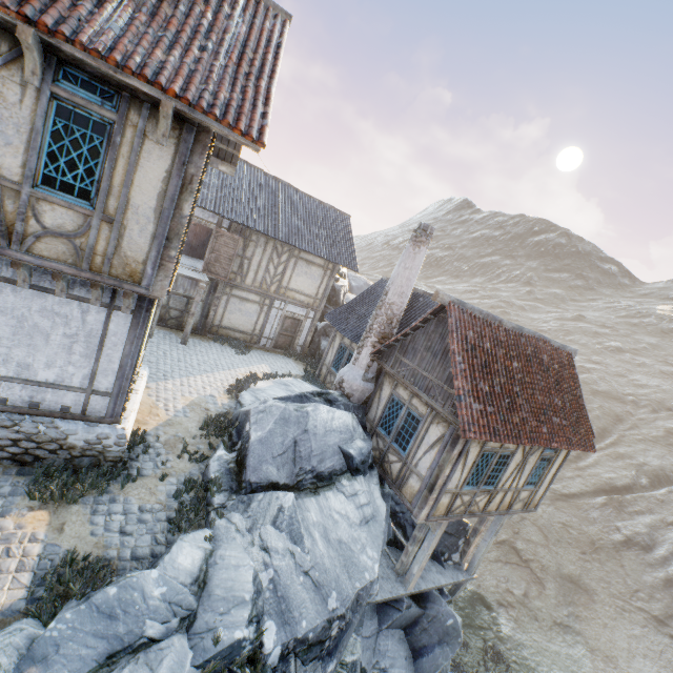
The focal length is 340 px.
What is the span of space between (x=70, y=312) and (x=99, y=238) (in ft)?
5.50

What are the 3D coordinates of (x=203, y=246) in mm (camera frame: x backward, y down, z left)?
(-20453, -5465, 8085)

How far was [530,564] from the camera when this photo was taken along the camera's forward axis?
22469 mm

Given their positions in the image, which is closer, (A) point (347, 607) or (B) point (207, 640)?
(B) point (207, 640)

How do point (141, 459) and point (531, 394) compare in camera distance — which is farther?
point (531, 394)

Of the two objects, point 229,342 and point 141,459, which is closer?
point 141,459

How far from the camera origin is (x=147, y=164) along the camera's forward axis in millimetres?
5312

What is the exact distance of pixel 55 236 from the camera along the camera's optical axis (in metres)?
5.19

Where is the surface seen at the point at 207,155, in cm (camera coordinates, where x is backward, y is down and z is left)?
(-588, -317, 225)

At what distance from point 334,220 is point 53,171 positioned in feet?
53.7

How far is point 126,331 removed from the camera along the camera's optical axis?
652 centimetres

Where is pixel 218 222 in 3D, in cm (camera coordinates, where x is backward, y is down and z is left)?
(-1548, -525, 544)

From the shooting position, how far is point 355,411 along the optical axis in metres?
12.0

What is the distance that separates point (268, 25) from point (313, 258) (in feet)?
38.3

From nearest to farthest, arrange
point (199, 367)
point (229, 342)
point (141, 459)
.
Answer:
point (141, 459) < point (199, 367) < point (229, 342)

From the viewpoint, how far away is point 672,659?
18.4m

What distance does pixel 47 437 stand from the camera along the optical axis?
645cm

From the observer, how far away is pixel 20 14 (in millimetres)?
4051

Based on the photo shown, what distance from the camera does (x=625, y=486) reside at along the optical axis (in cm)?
2878

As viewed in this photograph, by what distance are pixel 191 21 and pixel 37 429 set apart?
25.3 ft

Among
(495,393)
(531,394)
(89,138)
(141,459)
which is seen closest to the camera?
(89,138)

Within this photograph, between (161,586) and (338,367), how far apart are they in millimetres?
11268

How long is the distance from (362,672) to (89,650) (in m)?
8.84
